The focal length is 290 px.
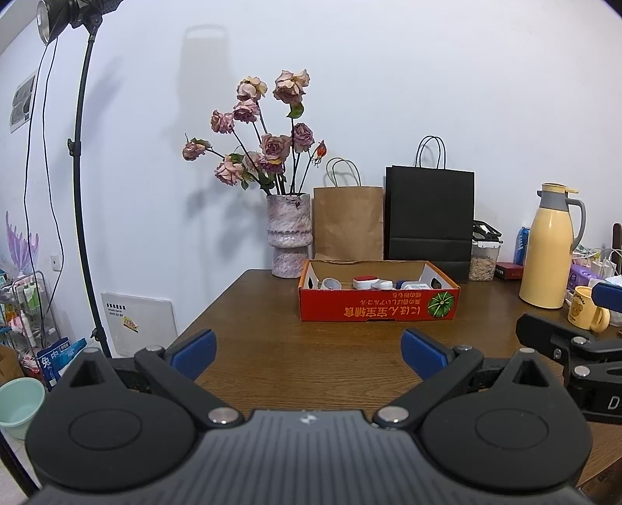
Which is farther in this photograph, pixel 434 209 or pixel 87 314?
pixel 87 314

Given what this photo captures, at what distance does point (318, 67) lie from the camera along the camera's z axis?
0.786 meters

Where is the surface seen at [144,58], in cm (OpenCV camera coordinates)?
(-66.3, -80.5, 81.4)

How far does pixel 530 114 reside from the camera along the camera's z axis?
0.723 metres

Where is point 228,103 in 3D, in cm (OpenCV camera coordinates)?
(-27.1, -52.2, 84.4)

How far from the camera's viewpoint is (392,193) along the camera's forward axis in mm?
763

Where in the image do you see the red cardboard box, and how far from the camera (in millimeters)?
[379,307], 559 millimeters

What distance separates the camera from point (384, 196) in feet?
2.786

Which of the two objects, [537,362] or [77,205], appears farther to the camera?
[77,205]

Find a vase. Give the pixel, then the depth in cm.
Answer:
(290,233), 80.1 cm

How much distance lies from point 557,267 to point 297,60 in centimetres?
97.3

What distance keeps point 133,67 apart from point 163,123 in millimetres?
347

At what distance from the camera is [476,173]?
81.3 centimetres

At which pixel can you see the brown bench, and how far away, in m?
(272, 311), 0.629 m

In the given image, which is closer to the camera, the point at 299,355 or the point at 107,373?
the point at 107,373

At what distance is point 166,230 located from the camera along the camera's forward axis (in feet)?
3.223

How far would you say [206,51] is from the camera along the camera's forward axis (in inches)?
31.37

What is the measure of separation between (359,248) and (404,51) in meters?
0.680

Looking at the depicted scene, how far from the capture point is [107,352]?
0.737 m

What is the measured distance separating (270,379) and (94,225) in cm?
113.5
